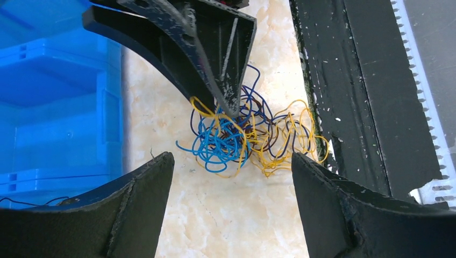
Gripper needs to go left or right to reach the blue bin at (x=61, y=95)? For the blue bin, it's left.
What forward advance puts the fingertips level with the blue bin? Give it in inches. Approx. 7.9 inches.
